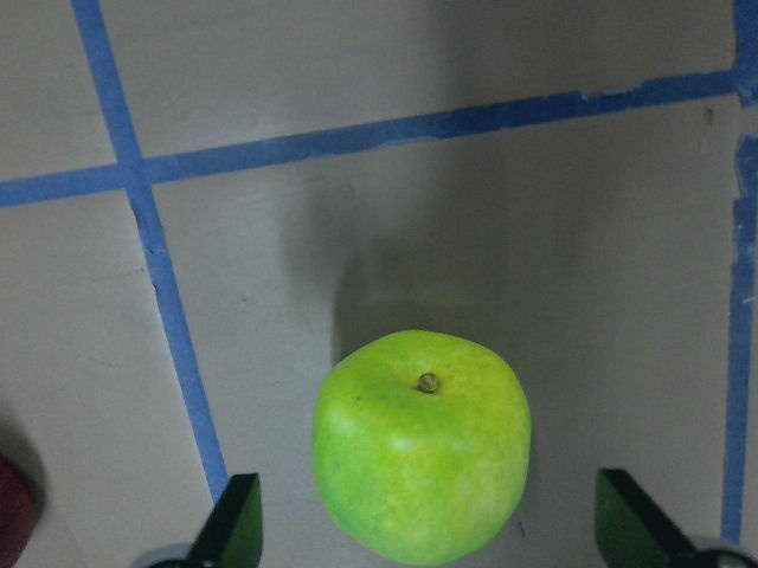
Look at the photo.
From the camera's viewpoint, should the green apple seen at (422,419) be moved right or left to close the sideways gap to the maroon apple seen at (17,497)?
left
If this photo were flipped top-to-bottom, on which side of centre would the maroon apple seen at (17,497) be: left or right?
left
